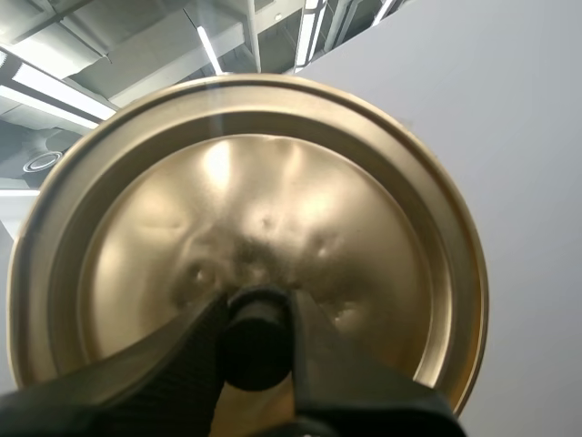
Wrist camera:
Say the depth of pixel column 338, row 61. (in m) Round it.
0.43
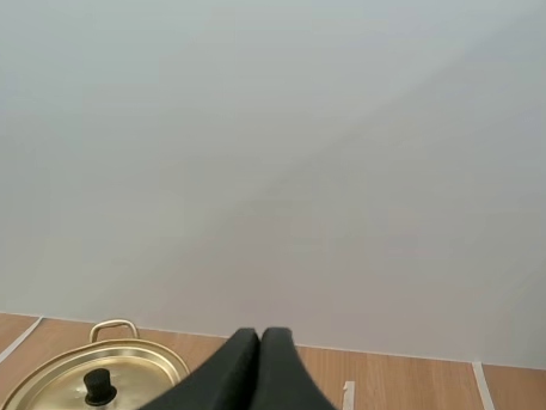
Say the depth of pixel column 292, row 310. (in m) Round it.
0.61
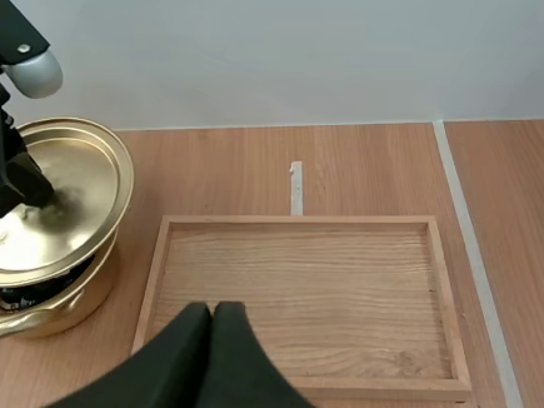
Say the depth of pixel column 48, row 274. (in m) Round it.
0.37
